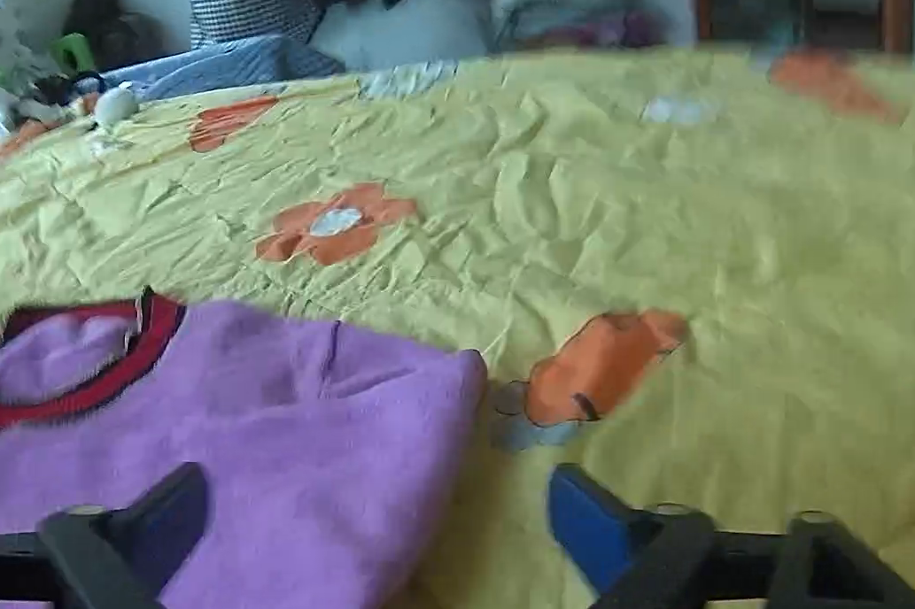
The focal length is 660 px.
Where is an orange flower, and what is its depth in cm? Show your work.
Pixel: (331, 231)
Opposite edges: (257, 255), (412, 201)
Size in the image = √((412 - 257)² + (255 - 201)²) = 164 px
Actual size ≈ 10.0 cm
Distance from the camera = focal length × actual size / size in the image = 660 × 10.0 / 164 = 40.2 cm
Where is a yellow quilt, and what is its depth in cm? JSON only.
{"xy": [882, 282], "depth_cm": 23.6}
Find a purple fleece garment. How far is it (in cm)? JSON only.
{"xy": [326, 435], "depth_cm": 24.1}
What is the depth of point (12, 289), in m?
0.430
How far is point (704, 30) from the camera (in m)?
1.998
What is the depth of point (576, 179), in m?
0.377
